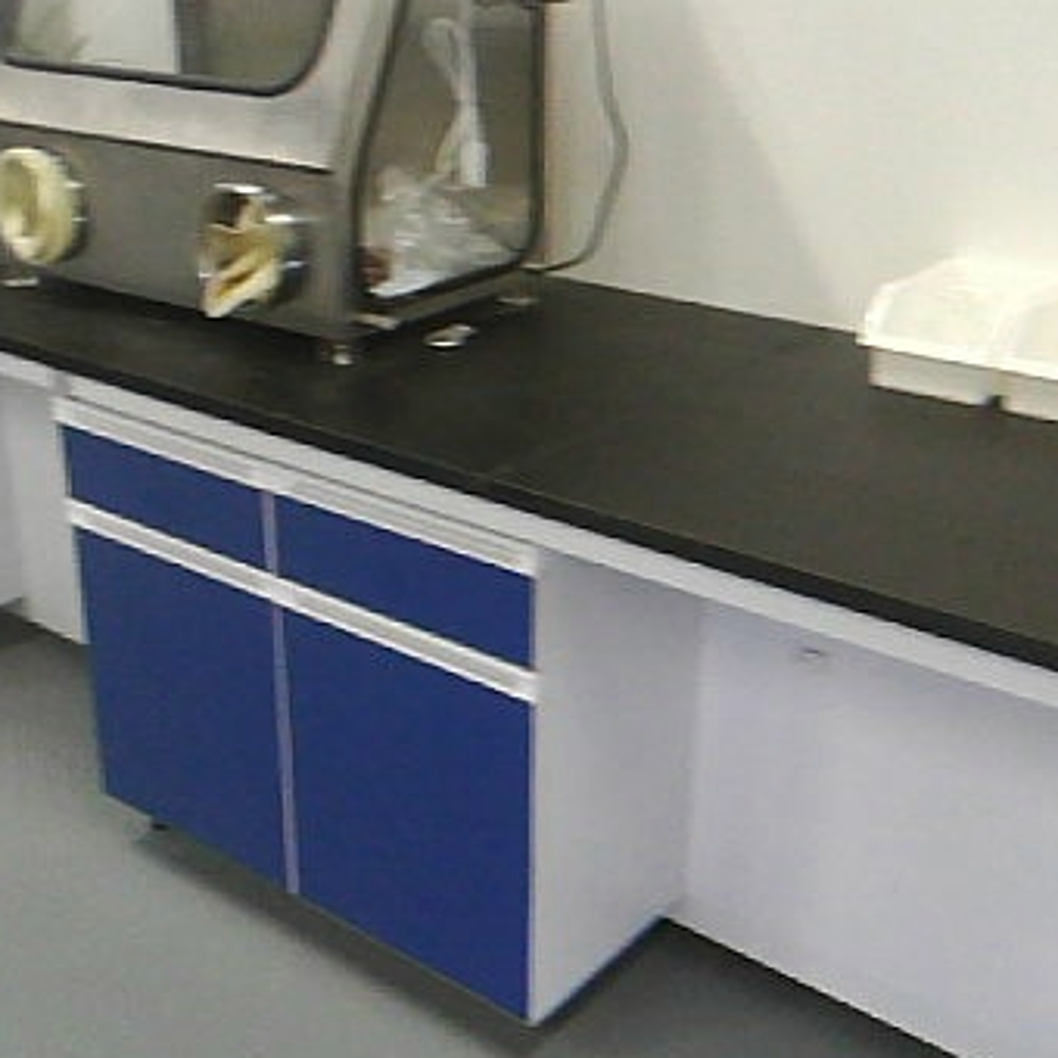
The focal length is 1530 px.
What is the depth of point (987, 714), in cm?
167.4
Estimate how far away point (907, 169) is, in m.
1.91
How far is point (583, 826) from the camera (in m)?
1.78
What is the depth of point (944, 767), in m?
1.71
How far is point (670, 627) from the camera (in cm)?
182.5
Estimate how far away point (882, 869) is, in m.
1.81
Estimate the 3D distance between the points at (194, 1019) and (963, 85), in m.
1.50
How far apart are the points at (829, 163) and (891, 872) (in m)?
0.90
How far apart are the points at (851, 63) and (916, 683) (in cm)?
79.4
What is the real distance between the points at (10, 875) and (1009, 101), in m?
1.71
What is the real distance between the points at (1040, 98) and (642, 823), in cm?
97.8
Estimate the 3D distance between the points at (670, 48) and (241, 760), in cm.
112.1
